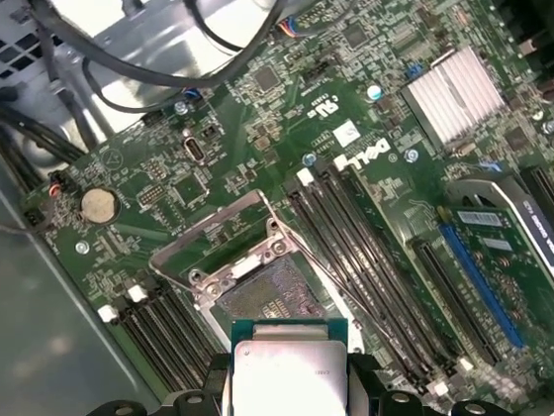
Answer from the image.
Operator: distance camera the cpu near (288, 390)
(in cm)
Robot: 14.0 cm or so.
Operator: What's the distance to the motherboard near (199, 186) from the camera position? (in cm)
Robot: I'd estimate 23.4 cm.
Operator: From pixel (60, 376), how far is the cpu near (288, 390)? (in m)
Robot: About 0.130 m, straight-line.
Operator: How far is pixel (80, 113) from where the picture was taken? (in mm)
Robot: 242 mm from the camera.
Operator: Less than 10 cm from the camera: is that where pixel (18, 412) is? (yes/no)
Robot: no
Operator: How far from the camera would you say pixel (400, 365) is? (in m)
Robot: 0.244 m.
